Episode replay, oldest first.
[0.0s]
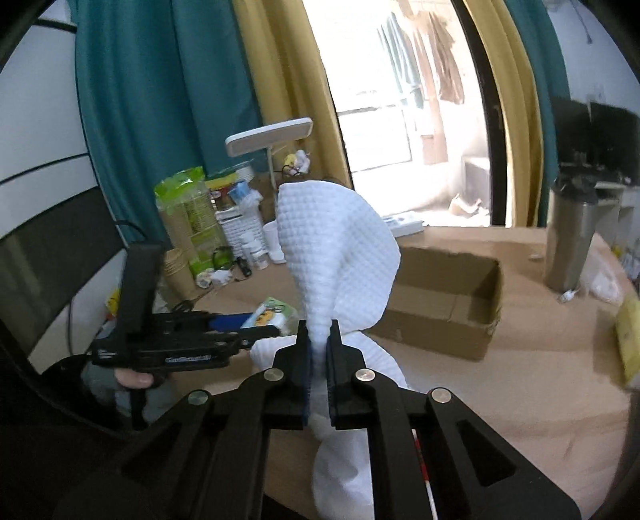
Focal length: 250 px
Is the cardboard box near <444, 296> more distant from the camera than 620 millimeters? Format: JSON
{"result": false}

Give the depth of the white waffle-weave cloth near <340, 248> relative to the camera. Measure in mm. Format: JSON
{"result_mm": 113}

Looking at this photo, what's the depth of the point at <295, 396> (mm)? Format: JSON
{"result_mm": 73}

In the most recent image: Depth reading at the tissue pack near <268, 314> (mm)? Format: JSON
{"result_mm": 247}

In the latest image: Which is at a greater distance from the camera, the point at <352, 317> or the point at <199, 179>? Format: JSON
{"result": "point at <199, 179>"}

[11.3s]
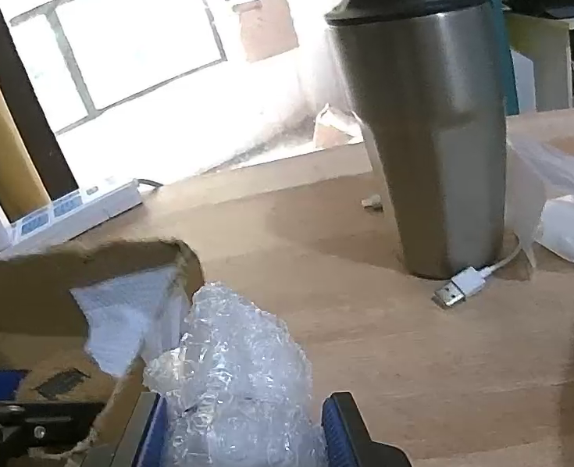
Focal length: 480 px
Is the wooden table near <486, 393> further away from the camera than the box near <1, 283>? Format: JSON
{"result": false}

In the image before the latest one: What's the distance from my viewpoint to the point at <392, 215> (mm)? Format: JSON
{"result_mm": 577}

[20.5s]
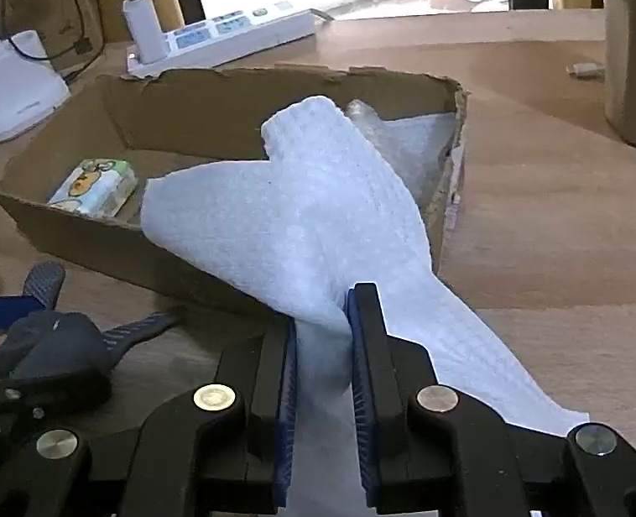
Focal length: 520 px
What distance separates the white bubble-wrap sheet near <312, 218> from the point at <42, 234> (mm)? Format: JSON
{"result_mm": 238}

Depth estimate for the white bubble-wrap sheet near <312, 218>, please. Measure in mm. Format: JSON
{"result_mm": 115}

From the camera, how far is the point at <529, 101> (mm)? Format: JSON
{"result_mm": 333}

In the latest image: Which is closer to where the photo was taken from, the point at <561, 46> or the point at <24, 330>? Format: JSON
{"result": "point at <24, 330>"}

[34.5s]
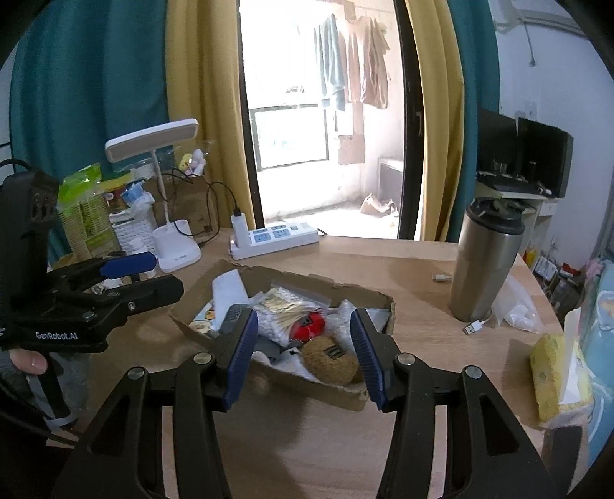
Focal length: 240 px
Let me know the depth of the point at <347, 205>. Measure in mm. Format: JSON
{"result_mm": 2588}

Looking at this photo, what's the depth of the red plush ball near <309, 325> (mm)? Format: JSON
{"result_mm": 278}

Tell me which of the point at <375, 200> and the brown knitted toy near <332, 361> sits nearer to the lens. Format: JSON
{"result": "brown knitted toy near <332, 361>"}

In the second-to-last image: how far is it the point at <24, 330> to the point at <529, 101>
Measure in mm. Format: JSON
{"result_mm": 349}

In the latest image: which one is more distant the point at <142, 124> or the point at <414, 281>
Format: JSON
{"result": "point at <142, 124>"}

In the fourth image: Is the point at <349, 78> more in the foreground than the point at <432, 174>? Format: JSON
{"result": false}

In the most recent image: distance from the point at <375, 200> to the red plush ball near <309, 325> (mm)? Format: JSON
{"result_mm": 2353}

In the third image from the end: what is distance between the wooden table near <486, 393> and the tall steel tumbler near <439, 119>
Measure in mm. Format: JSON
{"result_mm": 129}

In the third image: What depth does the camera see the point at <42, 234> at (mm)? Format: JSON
{"result_mm": 285}

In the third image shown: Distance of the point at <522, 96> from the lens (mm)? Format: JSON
{"result_mm": 338}

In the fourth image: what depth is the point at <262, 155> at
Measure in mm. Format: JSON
{"result_mm": 2184}

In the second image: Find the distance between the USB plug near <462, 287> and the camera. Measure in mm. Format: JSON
{"result_mm": 253}

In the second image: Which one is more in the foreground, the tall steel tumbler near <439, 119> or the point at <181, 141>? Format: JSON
{"result": "tall steel tumbler near <439, 119>"}

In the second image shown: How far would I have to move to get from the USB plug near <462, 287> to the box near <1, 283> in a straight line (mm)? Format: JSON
{"result_mm": 305}

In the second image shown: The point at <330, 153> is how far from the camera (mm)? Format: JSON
{"result_mm": 472}

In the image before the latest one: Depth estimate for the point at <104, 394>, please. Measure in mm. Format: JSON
{"result_mm": 216}

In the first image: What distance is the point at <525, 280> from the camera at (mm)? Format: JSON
{"result_mm": 293}

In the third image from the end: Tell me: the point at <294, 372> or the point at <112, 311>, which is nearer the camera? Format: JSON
{"result": "point at <294, 372>"}

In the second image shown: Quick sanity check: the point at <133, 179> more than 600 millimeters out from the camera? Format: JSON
{"result": false}

